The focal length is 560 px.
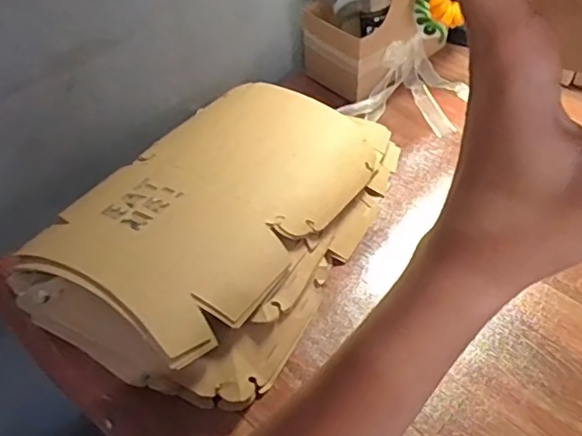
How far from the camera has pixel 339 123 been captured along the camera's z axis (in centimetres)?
57.3

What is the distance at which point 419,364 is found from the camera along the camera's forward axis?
0.776ft

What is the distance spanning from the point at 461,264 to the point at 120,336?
0.309 meters

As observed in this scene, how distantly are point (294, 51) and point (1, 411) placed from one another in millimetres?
545

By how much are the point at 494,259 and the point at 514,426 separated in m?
0.261

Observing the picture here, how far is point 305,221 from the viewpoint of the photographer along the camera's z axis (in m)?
0.489

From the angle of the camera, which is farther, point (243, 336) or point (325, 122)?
point (325, 122)

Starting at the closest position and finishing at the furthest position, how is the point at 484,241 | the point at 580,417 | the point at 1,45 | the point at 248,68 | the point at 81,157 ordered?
the point at 484,241
the point at 580,417
the point at 1,45
the point at 81,157
the point at 248,68

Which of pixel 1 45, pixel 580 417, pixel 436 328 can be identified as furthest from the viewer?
pixel 1 45

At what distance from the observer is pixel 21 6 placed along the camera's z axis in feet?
1.350

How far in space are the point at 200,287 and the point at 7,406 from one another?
1.225 feet

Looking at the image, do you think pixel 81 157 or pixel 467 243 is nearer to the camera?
pixel 467 243

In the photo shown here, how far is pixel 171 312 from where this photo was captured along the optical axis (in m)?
0.415

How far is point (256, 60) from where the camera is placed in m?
0.691

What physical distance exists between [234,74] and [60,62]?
8.79 inches

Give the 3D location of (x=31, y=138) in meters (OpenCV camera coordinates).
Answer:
(-0.234, -0.072, 0.524)

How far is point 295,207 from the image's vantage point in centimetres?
49.2

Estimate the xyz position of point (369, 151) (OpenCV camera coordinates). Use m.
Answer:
(0.080, -0.068, 0.566)

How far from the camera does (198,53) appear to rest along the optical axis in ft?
2.019

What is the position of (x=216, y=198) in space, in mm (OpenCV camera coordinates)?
(-64, -17, 486)

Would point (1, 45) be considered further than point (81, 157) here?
No

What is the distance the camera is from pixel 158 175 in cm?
52.3

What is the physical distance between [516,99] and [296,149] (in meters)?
0.368
